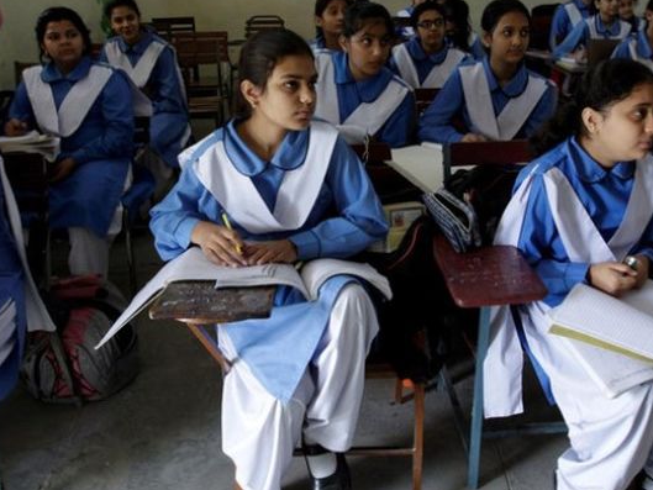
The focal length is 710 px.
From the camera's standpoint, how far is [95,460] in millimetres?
1903

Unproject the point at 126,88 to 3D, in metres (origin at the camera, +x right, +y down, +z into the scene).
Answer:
(-0.84, -0.66, 2.93)

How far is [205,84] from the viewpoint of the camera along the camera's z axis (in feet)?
18.0

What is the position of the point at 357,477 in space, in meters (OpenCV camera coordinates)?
(0.08, 0.60, 1.85)

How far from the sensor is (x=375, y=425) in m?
2.07

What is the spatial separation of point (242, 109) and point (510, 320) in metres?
0.83

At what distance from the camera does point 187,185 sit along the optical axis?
171 centimetres

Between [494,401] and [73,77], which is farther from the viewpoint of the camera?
[73,77]

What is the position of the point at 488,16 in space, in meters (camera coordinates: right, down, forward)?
(0.60, -0.85, 2.70)

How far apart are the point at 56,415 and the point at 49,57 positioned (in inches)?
60.4

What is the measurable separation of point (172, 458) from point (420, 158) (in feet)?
4.00

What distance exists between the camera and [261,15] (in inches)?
315

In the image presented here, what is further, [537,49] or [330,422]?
[537,49]

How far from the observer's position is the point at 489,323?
1.62 meters

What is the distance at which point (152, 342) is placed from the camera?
2522 millimetres

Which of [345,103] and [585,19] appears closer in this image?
[345,103]

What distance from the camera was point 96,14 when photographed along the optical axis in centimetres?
526

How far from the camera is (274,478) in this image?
150 centimetres

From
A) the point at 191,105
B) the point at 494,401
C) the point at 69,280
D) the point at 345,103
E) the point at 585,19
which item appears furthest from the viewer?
the point at 585,19

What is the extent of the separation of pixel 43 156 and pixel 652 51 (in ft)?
12.8

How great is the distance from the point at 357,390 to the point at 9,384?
840mm

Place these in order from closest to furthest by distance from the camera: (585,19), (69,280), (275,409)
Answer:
(275,409) < (69,280) < (585,19)

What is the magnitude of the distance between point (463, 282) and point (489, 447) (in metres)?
0.71
